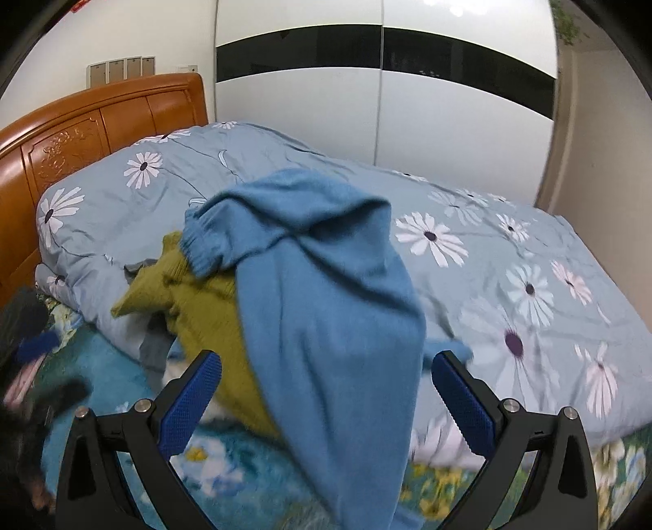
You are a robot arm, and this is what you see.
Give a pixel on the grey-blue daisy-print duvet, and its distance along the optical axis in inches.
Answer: (509, 261), 19.9 inches
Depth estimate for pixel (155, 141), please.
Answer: 26.0 inches.
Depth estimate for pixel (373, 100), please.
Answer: 40.4 inches.
